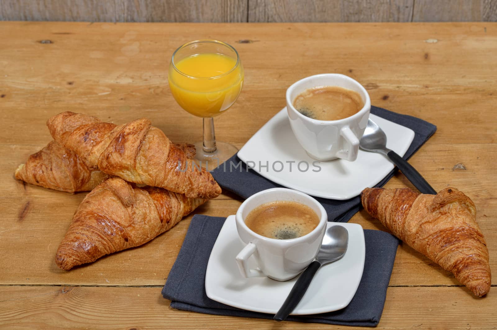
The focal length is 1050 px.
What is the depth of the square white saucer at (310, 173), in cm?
109.3
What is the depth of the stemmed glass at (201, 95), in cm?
109.4
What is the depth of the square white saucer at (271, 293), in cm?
94.7
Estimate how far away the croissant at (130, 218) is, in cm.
100.8
